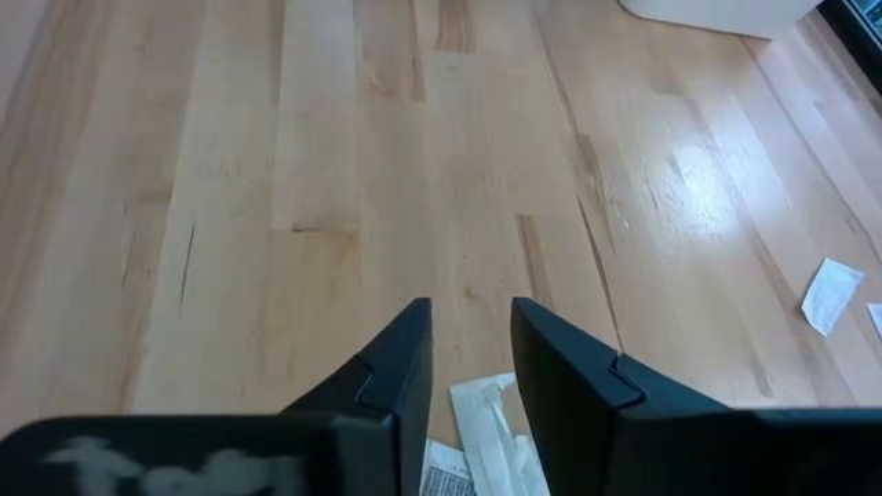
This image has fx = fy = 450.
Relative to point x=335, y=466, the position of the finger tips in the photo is higher.
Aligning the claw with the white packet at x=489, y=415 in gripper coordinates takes 12 millimeters to the right and 85 millimeters down.
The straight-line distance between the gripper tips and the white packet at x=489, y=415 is 107 millimeters.
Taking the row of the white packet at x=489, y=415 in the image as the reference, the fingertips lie above it.
